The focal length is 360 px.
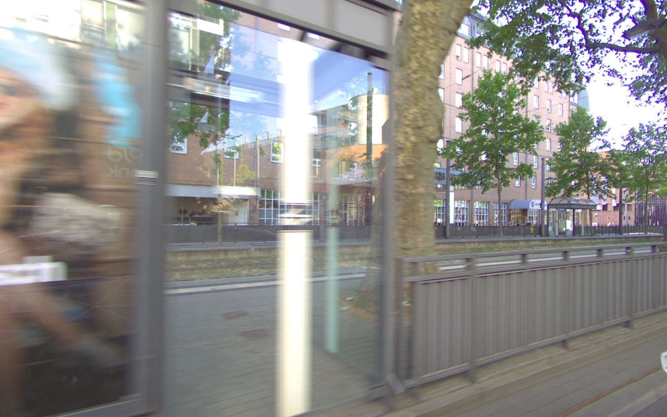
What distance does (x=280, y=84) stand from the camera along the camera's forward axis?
6.62ft

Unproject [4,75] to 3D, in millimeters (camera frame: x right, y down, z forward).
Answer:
(-1228, -476, 1334)

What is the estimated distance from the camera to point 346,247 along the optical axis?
51.7 ft

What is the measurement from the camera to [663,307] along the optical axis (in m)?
5.06

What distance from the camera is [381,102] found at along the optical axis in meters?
2.35

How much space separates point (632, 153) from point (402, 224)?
146 ft

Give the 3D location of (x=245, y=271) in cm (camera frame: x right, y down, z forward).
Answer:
(-239, 165, 966)

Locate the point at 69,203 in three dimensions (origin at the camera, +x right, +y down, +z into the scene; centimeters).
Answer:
(-106, -2, 144)

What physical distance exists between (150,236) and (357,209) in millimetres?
33419

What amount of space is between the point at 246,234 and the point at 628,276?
582 inches

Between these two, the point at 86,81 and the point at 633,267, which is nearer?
the point at 86,81

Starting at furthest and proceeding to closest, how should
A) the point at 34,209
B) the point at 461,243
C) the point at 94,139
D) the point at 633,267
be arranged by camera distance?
the point at 461,243 > the point at 633,267 > the point at 94,139 > the point at 34,209

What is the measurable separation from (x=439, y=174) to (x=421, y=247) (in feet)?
86.8

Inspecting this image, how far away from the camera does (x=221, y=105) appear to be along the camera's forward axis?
3.57 m

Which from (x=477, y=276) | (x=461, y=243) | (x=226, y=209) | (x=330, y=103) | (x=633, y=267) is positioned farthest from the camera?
(x=226, y=209)

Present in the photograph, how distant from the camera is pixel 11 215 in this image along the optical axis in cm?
136

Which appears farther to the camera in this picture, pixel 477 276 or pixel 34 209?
pixel 477 276

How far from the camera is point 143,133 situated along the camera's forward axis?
1.61 m

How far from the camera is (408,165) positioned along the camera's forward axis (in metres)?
4.81

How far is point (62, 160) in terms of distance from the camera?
148 cm

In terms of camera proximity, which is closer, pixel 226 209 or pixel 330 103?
pixel 330 103

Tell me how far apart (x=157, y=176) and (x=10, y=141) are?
514 millimetres

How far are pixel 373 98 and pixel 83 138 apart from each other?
1.69 metres
